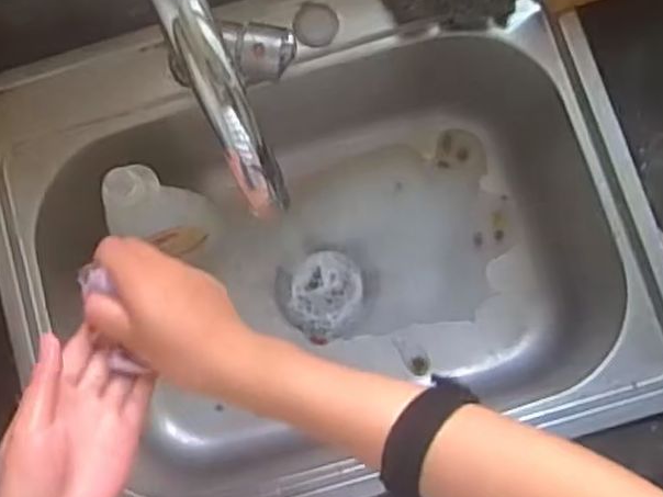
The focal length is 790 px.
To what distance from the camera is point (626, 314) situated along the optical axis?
666mm

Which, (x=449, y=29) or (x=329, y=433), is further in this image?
(x=449, y=29)

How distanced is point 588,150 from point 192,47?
1.440ft

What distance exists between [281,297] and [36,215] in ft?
0.904

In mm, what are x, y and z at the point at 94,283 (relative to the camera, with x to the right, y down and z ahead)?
(-147, 22, 484)

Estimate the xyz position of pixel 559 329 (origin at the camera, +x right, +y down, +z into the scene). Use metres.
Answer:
(0.229, 0.082, 0.802)

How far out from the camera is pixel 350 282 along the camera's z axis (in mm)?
852

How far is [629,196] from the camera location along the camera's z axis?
2.188 feet

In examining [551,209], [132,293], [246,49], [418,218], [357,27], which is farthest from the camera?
[418,218]

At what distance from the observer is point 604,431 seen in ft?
2.104

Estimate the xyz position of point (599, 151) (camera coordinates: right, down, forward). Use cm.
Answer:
(22.8, -8.2, 67.8)

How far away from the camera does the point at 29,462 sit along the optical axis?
16.52 inches

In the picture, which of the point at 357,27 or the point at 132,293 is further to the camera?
the point at 357,27

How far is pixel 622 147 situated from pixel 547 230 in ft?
0.470

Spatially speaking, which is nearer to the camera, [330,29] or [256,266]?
[330,29]

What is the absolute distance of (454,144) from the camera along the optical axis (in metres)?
0.864

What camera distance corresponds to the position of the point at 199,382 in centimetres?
44.4

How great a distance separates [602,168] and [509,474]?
15.04 inches

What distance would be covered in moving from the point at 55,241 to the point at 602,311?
19.63 inches

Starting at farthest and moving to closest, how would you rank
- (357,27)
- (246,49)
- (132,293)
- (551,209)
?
(551,209) → (357,27) → (246,49) → (132,293)

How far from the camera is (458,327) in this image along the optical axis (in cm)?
83.7

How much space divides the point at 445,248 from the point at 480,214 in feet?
0.171

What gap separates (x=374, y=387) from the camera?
1.439 ft
